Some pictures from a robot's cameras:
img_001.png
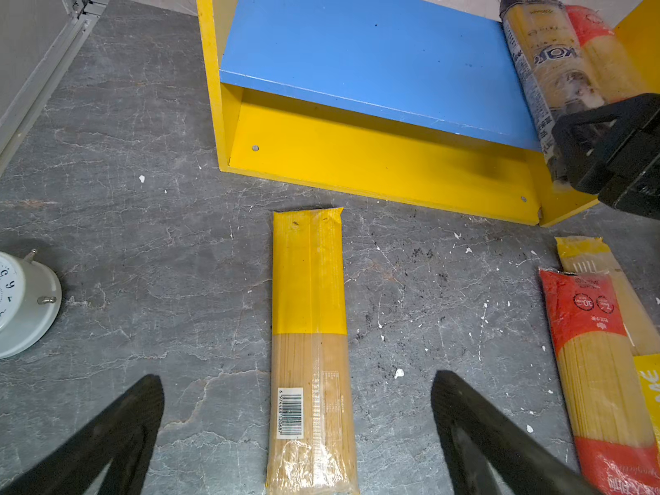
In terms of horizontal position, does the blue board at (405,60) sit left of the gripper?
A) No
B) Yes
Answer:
A) No
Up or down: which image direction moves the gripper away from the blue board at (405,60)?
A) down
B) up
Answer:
A) down
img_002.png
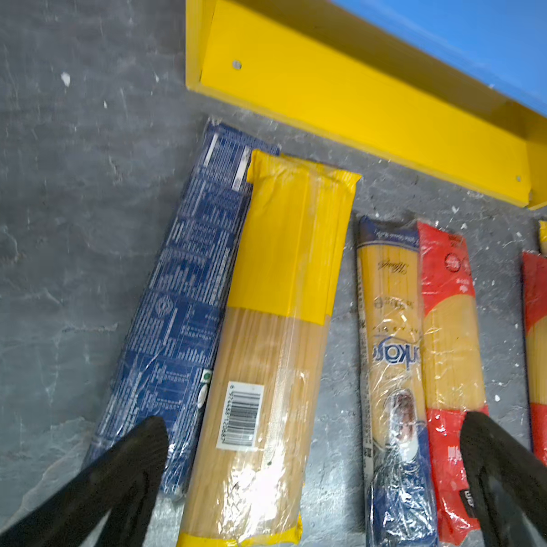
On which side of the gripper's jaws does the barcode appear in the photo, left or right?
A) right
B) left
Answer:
B) left
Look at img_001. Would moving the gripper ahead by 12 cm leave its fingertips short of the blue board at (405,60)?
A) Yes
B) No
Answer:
A) Yes
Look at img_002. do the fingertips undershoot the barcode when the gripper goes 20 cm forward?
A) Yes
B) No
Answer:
B) No
